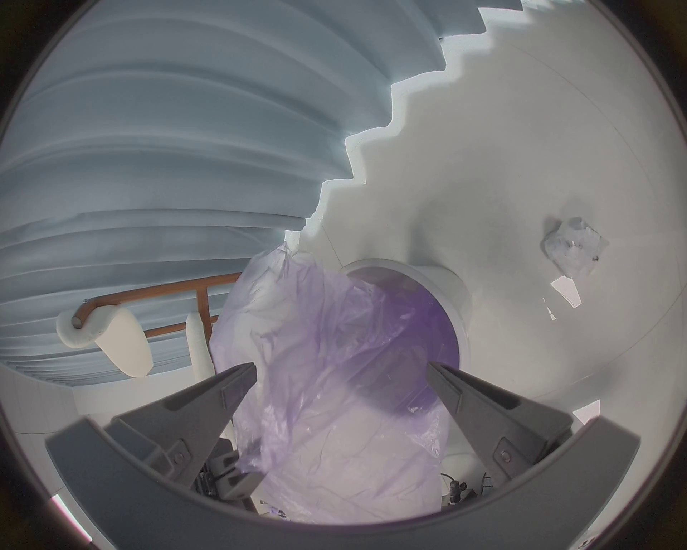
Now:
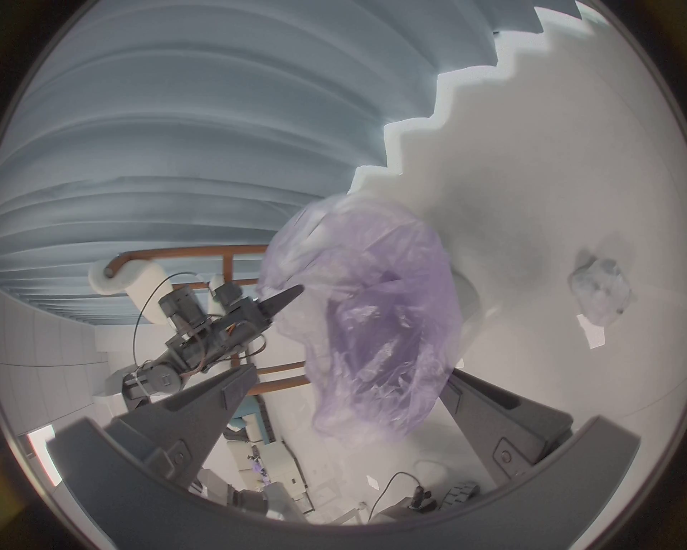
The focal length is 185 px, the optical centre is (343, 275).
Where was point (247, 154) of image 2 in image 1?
[213, 178]
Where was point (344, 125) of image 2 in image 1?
[308, 140]
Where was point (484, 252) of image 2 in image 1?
[459, 240]
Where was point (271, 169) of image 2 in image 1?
[238, 192]
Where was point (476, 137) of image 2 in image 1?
[434, 138]
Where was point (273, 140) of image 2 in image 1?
[237, 163]
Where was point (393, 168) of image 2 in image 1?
[358, 178]
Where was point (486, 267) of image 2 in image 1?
[464, 254]
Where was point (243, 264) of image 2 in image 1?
[218, 299]
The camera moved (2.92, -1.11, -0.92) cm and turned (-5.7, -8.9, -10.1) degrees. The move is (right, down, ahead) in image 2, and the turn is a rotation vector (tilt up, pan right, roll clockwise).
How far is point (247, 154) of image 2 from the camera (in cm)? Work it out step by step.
Match in image 1: (213, 178)
Lens distortion: too large to triangulate
Estimated depth ≈ 36.2 cm
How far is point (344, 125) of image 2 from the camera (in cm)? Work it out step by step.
Match in image 1: (308, 140)
Lens distortion: too large to triangulate
Estimated depth ≈ 33.5 cm
